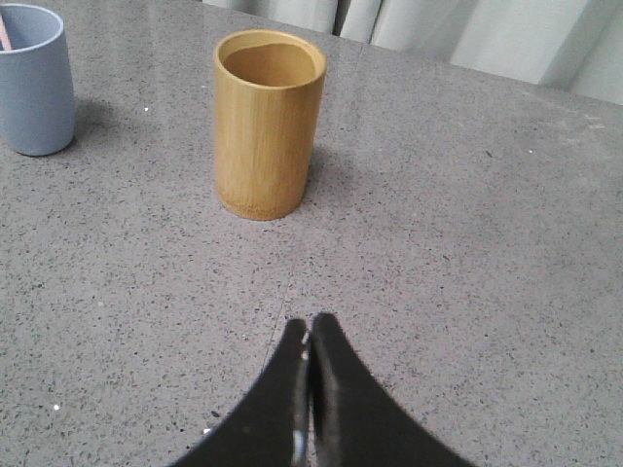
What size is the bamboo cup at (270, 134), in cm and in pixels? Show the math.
True size ≈ 14.7 cm
Opposite edges: (270, 30), (270, 219)
Size in pixels = 219 - 30 = 189 px
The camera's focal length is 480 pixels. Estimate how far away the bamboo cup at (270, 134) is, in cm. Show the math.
Depth = focal length × true size / size in pixels = 480 × 14.7 / 189 = 37.3 cm
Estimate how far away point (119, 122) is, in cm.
46.8
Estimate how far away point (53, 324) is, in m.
0.316
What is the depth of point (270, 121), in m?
0.333
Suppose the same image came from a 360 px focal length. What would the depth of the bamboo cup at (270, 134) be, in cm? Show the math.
Depth = focal length × true size / size in pixels = 360 × 14.7 / 189 = 28.0 cm
